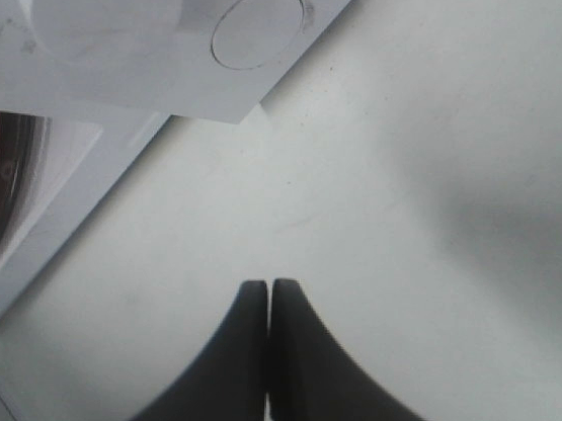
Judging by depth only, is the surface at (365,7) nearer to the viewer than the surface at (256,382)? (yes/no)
No

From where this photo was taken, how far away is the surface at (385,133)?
19.5 cm

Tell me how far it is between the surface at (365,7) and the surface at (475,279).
11.2 cm

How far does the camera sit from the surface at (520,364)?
16.6 cm

